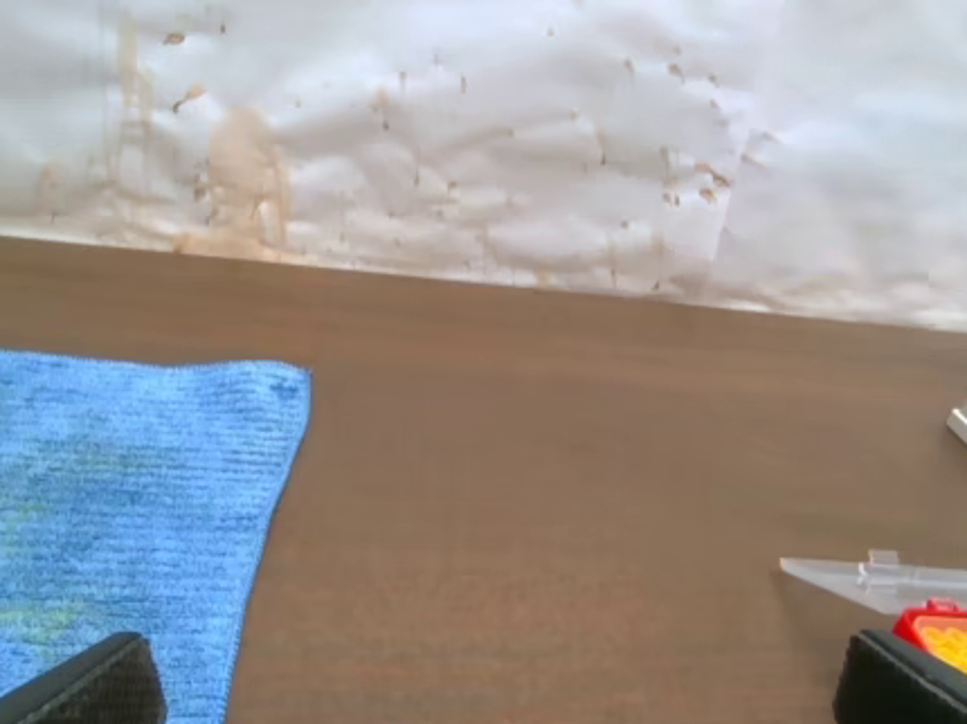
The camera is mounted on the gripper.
Q: State the lateral offset of the blue cloth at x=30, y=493 with respect to the gripper tips. Roughly is fine.
A: It comes to 222 mm left.
Q: How far ahead of your fingertips is the blue cloth, counting only the way the gripper faces? Roughly is fine.
A: 197 mm or so.
